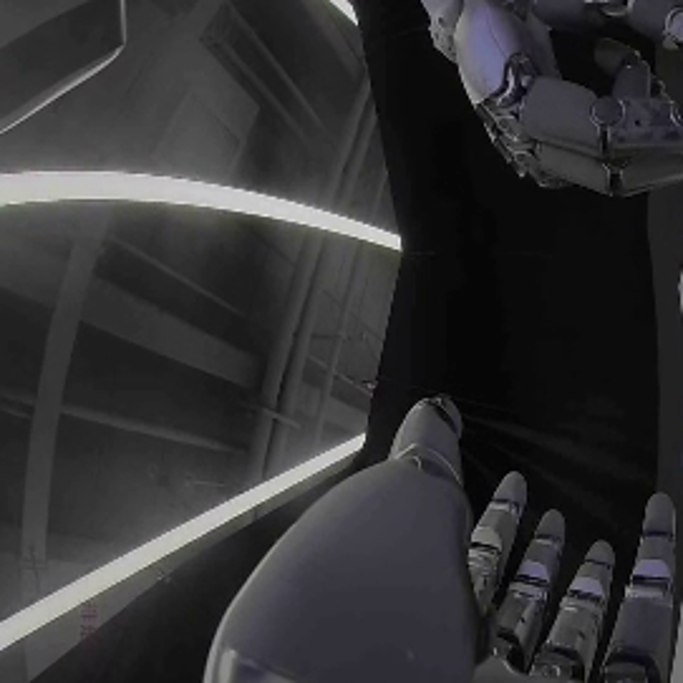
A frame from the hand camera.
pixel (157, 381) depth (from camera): 2.0 m
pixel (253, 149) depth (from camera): 2.3 m
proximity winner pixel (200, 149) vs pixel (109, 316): Pixel (109, 316)
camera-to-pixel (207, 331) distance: 2.2 m
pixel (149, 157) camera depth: 1.8 m
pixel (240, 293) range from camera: 2.3 m
